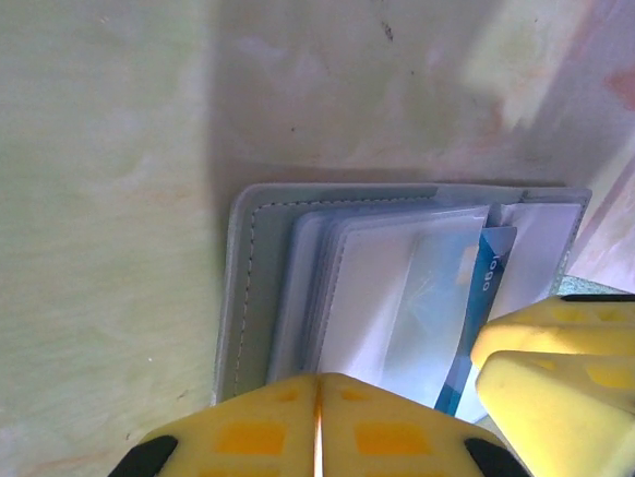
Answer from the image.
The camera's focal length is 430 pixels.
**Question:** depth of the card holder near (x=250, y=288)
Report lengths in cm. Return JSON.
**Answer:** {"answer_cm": 7.9}

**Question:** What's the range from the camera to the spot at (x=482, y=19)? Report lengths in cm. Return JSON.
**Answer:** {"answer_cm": 10.1}

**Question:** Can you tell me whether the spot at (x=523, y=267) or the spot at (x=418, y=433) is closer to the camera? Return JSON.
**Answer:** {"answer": "spot at (x=418, y=433)"}

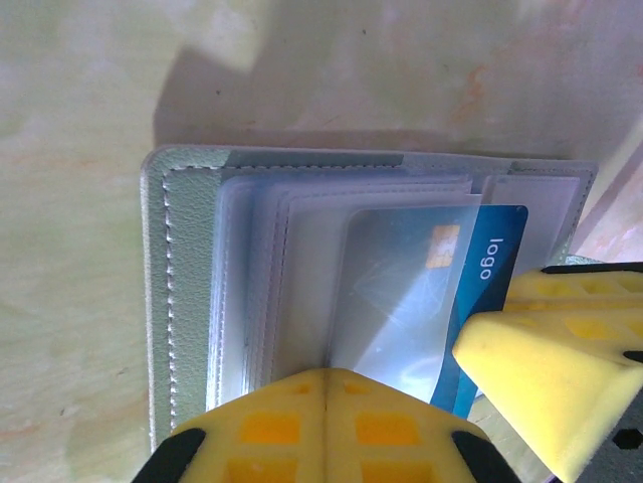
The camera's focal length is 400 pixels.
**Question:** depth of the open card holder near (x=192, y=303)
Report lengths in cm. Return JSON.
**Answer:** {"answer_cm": 7.2}

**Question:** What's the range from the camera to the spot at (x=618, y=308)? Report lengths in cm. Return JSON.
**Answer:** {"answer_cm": 10.5}

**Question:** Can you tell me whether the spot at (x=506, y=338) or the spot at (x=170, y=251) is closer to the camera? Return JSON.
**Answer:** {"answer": "spot at (x=170, y=251)"}

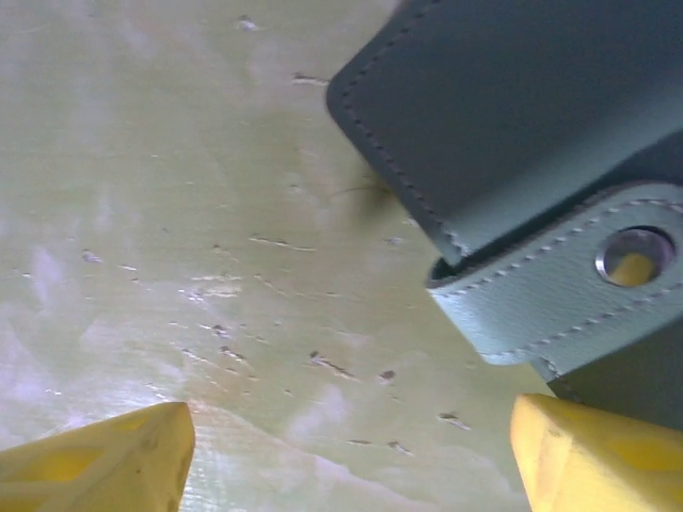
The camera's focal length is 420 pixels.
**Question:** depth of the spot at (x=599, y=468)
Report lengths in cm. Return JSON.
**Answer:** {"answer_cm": 6.3}

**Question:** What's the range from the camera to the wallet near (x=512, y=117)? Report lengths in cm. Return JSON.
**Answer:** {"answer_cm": 7.0}

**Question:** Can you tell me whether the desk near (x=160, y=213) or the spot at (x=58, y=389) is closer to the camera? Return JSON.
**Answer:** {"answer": "desk near (x=160, y=213)"}

